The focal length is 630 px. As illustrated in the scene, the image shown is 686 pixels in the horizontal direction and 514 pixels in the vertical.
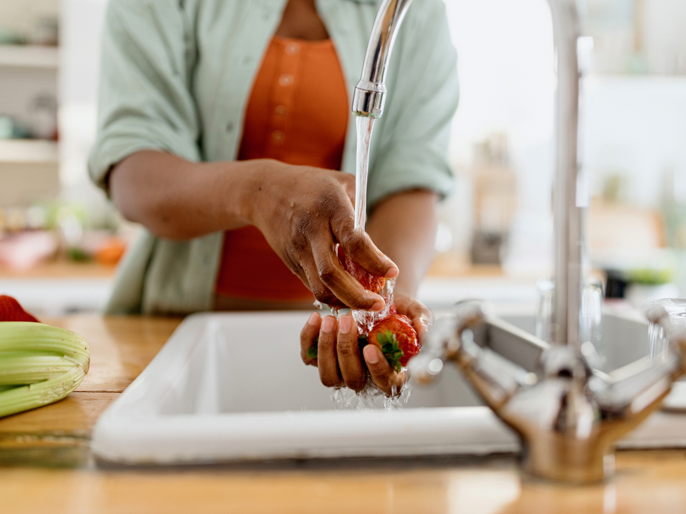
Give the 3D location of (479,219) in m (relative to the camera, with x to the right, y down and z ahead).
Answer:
(0.58, -0.16, 2.69)

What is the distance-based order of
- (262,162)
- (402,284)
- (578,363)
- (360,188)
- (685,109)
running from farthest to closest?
(685,109) > (402,284) > (262,162) > (360,188) > (578,363)

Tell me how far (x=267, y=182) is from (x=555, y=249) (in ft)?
1.12

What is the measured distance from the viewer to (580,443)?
0.40 metres

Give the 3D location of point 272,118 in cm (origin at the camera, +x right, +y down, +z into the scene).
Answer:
(-12, -24, 110)

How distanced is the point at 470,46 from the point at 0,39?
2.00 meters

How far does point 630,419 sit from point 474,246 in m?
2.17

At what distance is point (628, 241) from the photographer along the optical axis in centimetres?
272

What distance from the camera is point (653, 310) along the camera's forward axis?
470 mm

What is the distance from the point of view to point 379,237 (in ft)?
3.41

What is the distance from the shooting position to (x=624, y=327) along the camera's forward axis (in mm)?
932

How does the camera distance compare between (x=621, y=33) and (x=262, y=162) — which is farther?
(x=621, y=33)

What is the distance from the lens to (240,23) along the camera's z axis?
3.50ft

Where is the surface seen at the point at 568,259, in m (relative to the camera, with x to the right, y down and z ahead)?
(0.15, 0.00, 0.41)

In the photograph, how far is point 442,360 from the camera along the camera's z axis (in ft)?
1.28

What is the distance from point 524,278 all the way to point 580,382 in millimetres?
2012

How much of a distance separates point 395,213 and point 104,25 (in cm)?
57

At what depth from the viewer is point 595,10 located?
2.87 m

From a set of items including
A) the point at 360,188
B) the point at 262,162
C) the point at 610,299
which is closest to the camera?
the point at 360,188

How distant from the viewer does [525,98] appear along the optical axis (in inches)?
112

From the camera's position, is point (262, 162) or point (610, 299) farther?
point (610, 299)

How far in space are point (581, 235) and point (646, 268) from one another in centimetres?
232

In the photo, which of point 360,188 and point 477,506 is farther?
point 360,188
